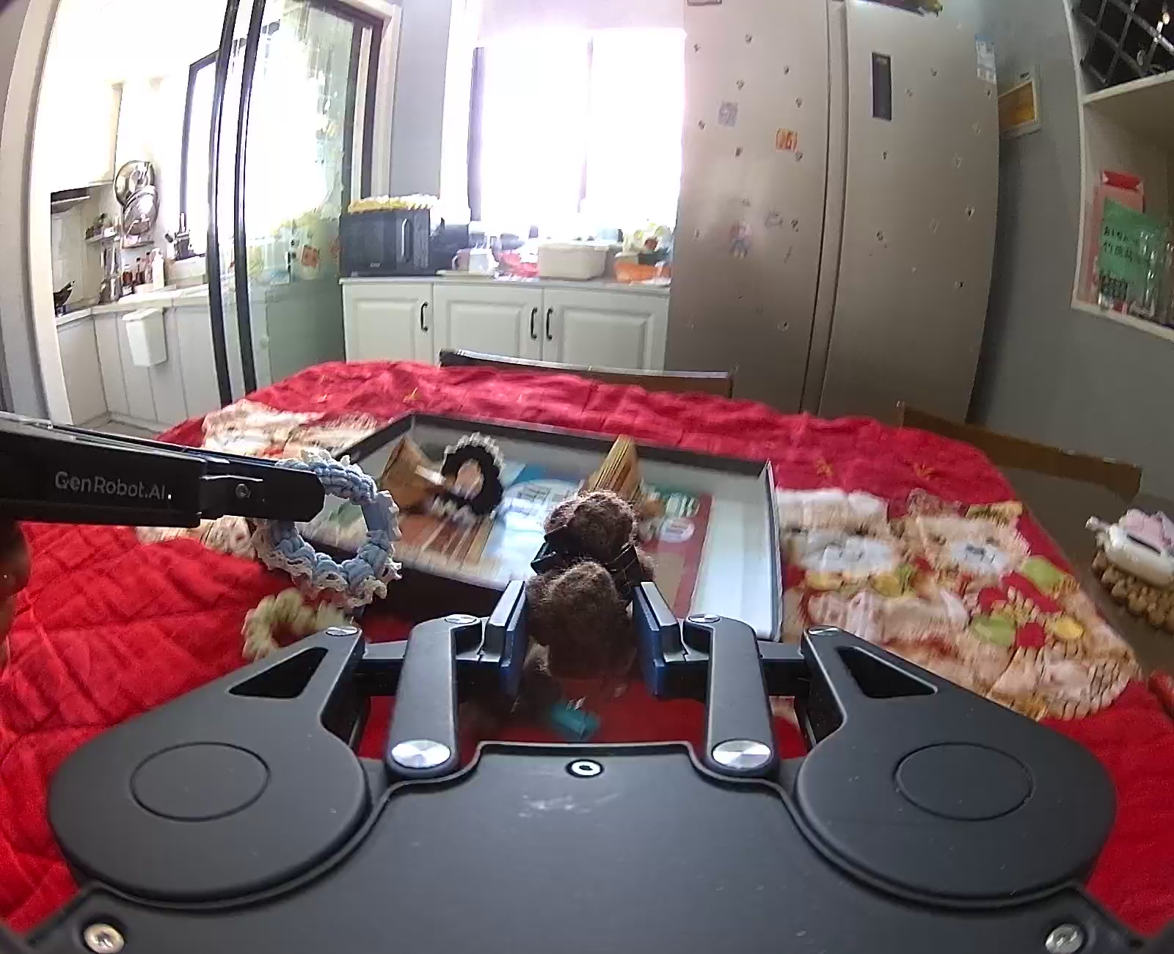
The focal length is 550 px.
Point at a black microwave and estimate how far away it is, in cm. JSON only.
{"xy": [386, 241], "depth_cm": 195.1}
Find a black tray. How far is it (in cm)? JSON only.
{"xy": [771, 529], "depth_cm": 33.4}
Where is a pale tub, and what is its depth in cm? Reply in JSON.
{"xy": [573, 259], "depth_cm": 188.7}
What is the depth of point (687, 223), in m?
1.320
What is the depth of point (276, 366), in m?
1.991
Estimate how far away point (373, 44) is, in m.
1.863
